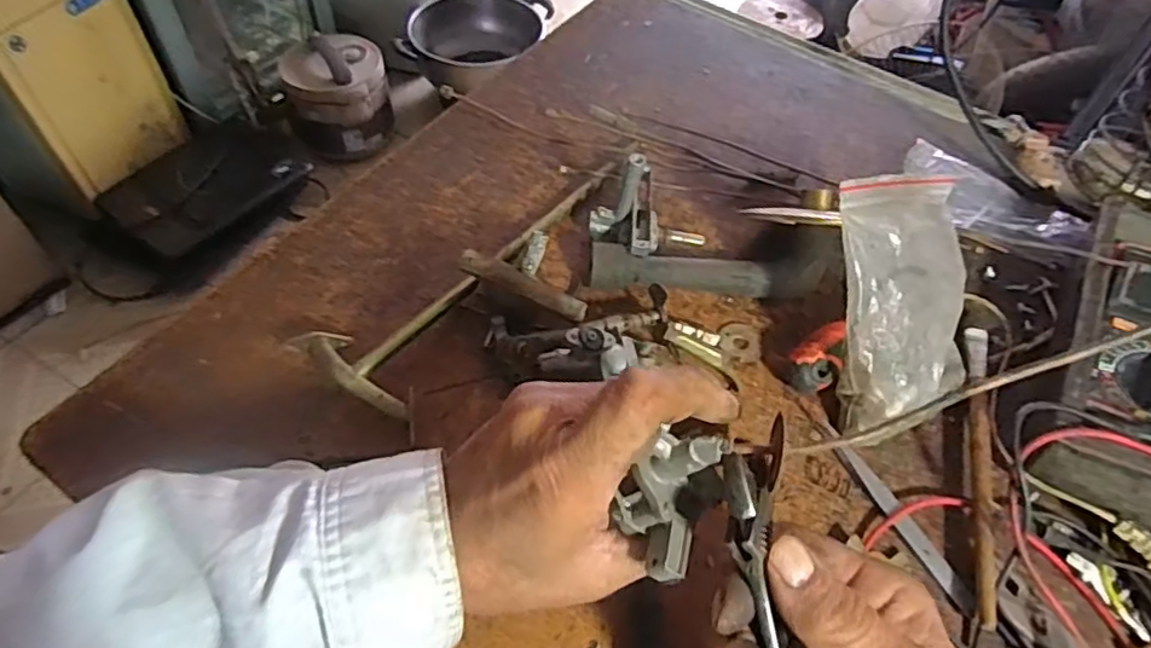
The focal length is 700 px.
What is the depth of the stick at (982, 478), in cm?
38.2
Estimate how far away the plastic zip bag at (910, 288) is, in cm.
38.9
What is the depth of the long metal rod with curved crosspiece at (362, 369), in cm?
44.6
